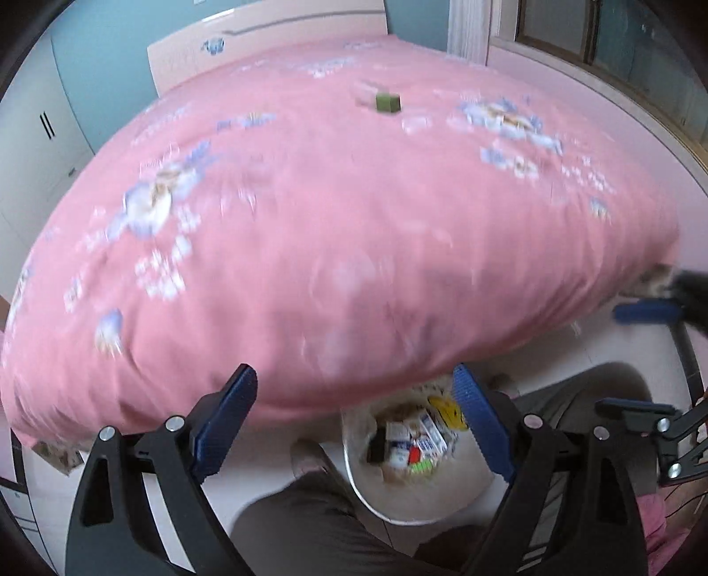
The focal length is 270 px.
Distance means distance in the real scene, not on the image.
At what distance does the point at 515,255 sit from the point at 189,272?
0.301m

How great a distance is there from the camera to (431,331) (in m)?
0.228

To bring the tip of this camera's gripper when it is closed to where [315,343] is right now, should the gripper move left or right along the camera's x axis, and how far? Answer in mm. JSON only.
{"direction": "left", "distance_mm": 32}

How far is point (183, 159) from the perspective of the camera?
0.349 meters

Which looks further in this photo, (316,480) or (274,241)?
(316,480)

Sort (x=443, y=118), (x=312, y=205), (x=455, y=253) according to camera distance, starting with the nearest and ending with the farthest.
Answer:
(x=455, y=253) → (x=312, y=205) → (x=443, y=118)

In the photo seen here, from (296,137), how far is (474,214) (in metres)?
0.268

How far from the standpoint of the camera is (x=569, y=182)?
270 millimetres

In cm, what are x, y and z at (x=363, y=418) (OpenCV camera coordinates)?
(1.0, 19.7, 40.0)

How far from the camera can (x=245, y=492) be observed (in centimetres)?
52.2

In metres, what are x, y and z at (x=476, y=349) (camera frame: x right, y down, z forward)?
(0.123, 0.057, 0.257)

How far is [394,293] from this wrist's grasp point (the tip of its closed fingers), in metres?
0.091

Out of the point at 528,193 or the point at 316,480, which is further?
the point at 316,480

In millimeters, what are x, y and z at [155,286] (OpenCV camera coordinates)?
(-195, -7, 210)

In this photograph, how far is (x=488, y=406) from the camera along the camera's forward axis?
7.8cm

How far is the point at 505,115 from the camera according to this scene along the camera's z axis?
37.3 cm

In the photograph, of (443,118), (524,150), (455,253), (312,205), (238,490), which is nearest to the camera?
(455,253)

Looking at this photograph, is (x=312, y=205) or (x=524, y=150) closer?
(x=312, y=205)

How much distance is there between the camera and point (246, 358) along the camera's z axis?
0.643ft

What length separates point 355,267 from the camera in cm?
20.8

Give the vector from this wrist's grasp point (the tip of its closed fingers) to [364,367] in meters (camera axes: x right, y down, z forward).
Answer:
(0.007, 0.027, 0.094)

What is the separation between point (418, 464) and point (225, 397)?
59.5 centimetres

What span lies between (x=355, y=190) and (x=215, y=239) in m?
0.142

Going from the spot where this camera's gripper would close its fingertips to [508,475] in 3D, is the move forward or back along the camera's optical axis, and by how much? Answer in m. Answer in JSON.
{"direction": "back", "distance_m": 0.075}

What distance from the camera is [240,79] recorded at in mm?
753

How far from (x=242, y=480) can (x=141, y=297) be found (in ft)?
1.949

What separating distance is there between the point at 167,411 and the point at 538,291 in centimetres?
38.3
